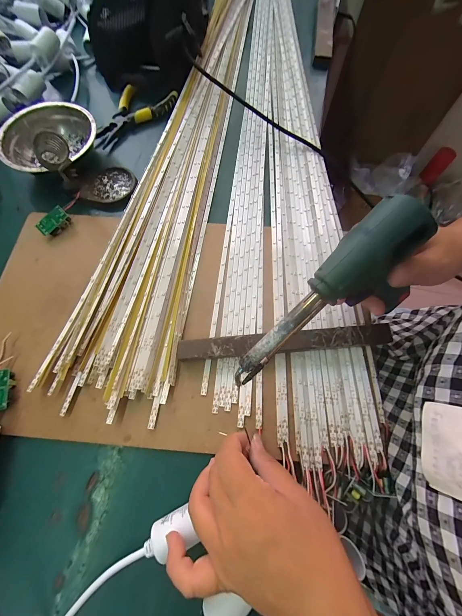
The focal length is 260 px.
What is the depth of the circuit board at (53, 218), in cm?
32.7
